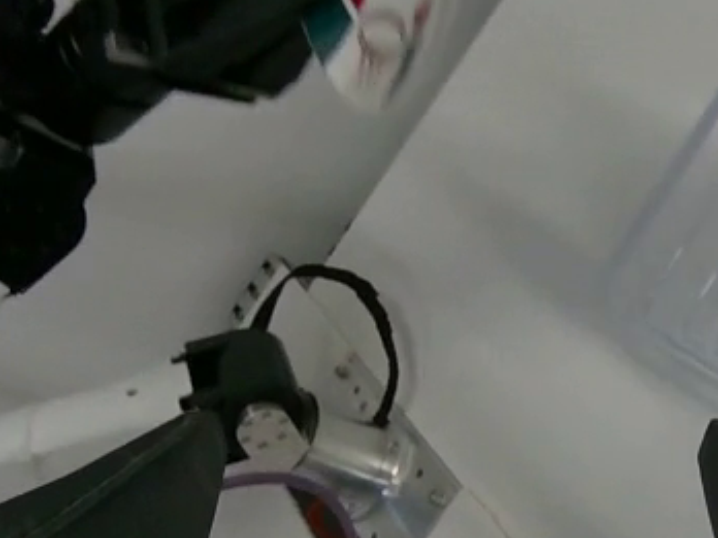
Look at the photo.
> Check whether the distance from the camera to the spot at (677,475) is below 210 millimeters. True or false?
false
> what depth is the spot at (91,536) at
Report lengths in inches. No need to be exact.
4 inches
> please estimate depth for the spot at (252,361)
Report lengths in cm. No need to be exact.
56 centimeters
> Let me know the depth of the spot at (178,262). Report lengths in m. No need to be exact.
0.90 meters
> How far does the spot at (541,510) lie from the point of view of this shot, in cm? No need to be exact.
49 centimeters
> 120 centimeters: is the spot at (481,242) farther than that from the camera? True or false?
false
